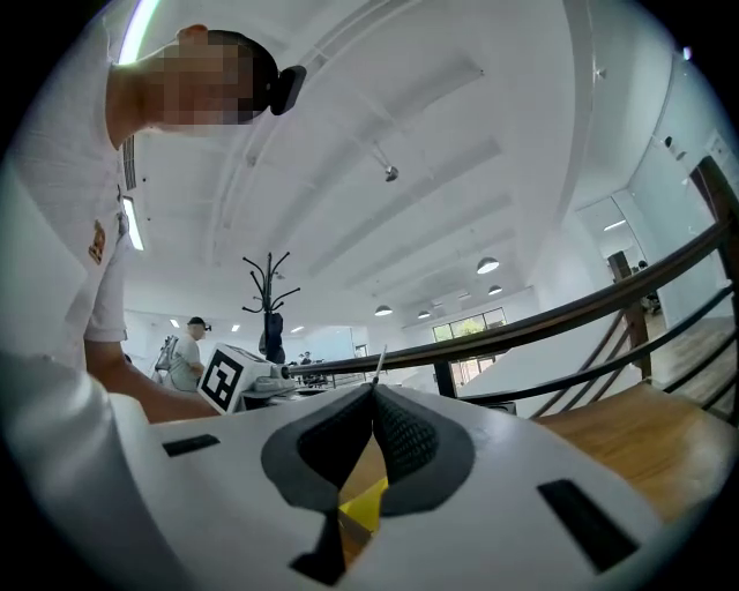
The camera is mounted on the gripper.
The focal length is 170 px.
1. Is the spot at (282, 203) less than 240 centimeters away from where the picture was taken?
No
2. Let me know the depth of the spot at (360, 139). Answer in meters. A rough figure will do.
2.26 meters
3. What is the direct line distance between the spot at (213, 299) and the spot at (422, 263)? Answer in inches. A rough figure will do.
312 inches
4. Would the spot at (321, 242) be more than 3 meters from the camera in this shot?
Yes
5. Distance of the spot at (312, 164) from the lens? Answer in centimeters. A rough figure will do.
253 centimeters
